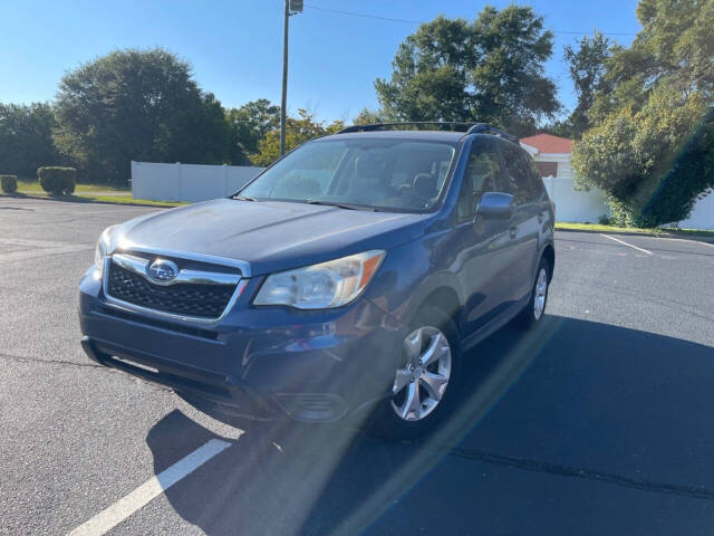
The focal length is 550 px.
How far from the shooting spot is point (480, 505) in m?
2.72

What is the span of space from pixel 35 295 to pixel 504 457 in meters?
5.65

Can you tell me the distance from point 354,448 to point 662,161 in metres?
18.3

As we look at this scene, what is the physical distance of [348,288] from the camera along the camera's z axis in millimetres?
2670

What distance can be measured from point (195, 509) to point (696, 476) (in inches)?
105

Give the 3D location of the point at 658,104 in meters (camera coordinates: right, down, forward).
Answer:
(10.04, -5.43, 18.41)

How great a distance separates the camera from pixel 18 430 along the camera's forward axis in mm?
3283

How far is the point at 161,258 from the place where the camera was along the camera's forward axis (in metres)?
2.81

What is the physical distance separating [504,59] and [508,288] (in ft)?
120

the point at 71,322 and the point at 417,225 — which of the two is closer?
the point at 417,225

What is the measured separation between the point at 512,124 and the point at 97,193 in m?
28.2

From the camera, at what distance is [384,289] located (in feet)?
9.10

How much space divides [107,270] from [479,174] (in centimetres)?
259

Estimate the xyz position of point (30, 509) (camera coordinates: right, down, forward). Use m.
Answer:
(-1.51, 1.12, 2.56)

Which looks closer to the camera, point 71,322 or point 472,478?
point 472,478

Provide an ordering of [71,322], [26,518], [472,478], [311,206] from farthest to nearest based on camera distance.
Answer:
[71,322] > [311,206] > [472,478] > [26,518]

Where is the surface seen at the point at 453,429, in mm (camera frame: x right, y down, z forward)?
(615, 1027, 3525)

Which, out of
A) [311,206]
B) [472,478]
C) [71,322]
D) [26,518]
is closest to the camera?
[26,518]

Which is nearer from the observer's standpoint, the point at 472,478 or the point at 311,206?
the point at 472,478

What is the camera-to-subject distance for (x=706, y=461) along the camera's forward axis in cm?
320

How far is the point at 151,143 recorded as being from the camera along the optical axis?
43.8 metres

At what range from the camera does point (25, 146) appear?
156 feet

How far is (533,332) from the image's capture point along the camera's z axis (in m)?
5.70
